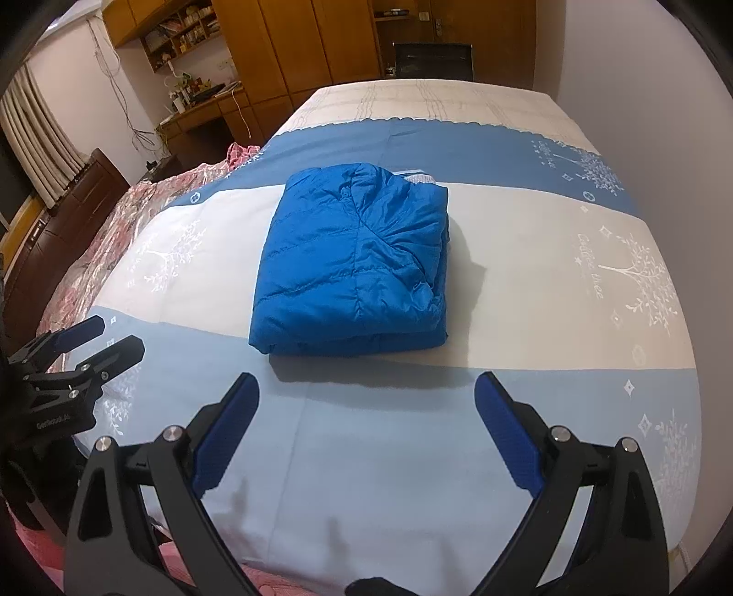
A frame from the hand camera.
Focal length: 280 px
> From the camera, how far is pixel (393, 180)? Write numbers in words.
thirty-four centimetres
> quick check: pixel (376, 486) or pixel (297, 384) closer to cam?
pixel (376, 486)
> Pixel (411, 224) is how far from pixel (412, 379)? Write numbers in words.
seventeen centimetres
> Pixel (302, 280) further away than pixel (227, 209)?
no
